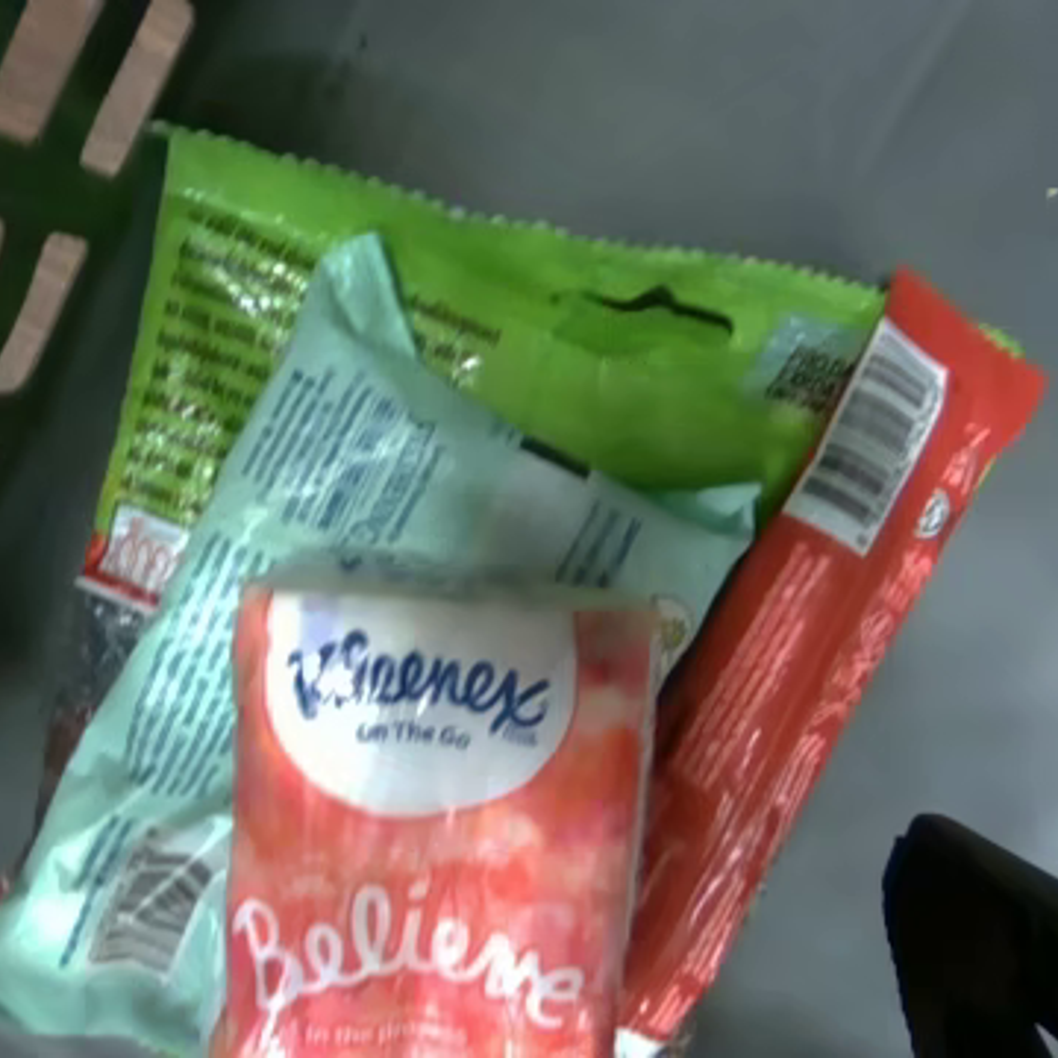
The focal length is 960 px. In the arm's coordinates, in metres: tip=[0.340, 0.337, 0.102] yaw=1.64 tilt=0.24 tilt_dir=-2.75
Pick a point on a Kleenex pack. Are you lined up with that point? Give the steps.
Kleenex pack: at (445, 824)
Spot straight below the gripper: (415, 811)
Error right in the picture ≈ 0.003 m
Error up in the picture ≈ -0.001 m
Picture right, in the arm's axes = (cos(yaw), sin(yaw)) = (cos(1.64), sin(1.64)) = (-0.069, 0.998)
Picture up, in the arm's axes = (-sin(yaw), cos(yaw)) = (-0.998, -0.069)
Move = error right · picture right + error up · picture up = 0.003 · (-0.069, 0.998) + (-0.001) · (-0.998, -0.069) = (0.001, 0.003) m
Target = tip + move = (0.340, 0.337) + (0.001, 0.003) = (0.341, 0.340) m
Length of the move = √(0.001² + 0.003²) = 0.003 m
Lined up (within 0.02 m)? 0.003 < 0.02, so yes
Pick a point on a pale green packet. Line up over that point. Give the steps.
Pale green packet: at (330, 501)
Spot straight below the gripper: (415, 811)
Error right in the picture ≈ -0.016 m
Error up in the picture ≈ 0.027 m
Picture right, in the arm's axes = (cos(yaw), sin(yaw)) = (cos(1.64), sin(1.64)) = (-0.069, 0.998)
Picture up, in the arm's axes = (-sin(yaw), cos(yaw)) = (-0.998, -0.069)
Move = error right · picture right + error up · picture up = -0.016 · (-0.069, 0.998) + 0.027 · (-0.998, -0.069) = (-0.026, -0.018) m
Target = tip + move = (0.340, 0.337) + (-0.026, -0.018) = (0.314, 0.319) m
Length of the move = √((-0.026)² + (-0.018)²) = 0.032 m
Lined up before moving (within 0.02 m)? 0.032 ≥ 0.02, so no
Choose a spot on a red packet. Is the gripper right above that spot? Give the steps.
Red packet: at (797, 648)
Spot straight below the gripper: (415, 811)
Error right in the picture ≈ 0.054 m
Error up in the picture ≈ 0.006 m
Picture right, in the arm's axes = (cos(yaw), sin(yaw)) = (cos(1.64), sin(1.64)) = (-0.069, 0.998)
Picture up, in the arm's axes = (-sin(yaw), cos(yaw)) = (-0.998, -0.069)
Move = error right · picture right + error up · picture up = 0.054 · (-0.069, 0.998) + 0.006 · (-0.998, -0.069) = (-0.010, 0.053) m
Target = tip + move = (0.340, 0.337) + (-0.010, 0.053) = (0.330, 0.390) m
Length of the move = √((-0.010)² + 0.053²) = 0.054 m
Lined up (within 0.02 m)? 0.054 ≥ 0.02, so no
